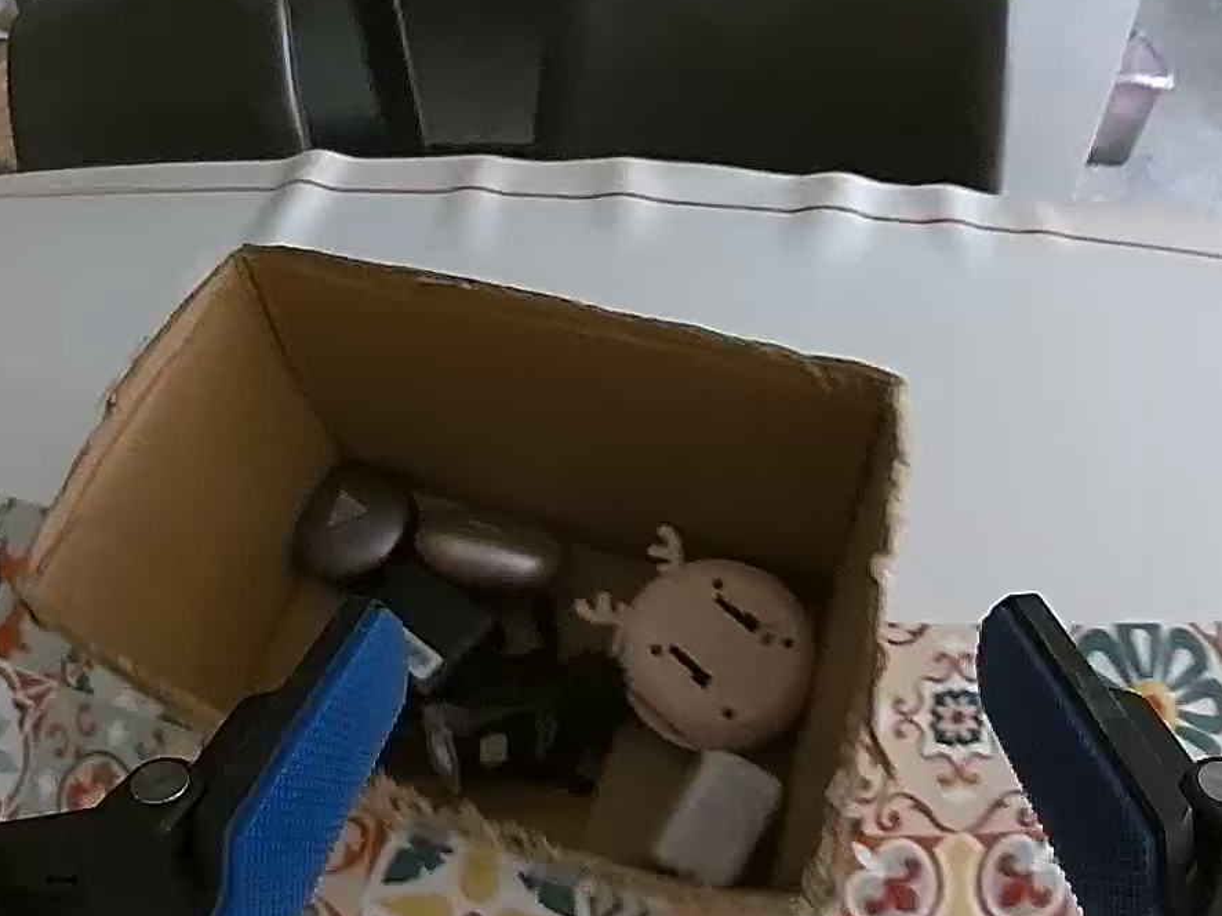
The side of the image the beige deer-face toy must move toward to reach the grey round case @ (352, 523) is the left.
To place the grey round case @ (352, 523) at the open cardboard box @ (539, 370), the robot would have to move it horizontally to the right in the image.
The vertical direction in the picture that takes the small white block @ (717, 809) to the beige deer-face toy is up.
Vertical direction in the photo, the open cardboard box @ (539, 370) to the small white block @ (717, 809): down.
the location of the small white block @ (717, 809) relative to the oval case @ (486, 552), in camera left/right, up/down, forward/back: 8.9 centimetres to the right, 7.0 centimetres down and 7.3 centimetres back
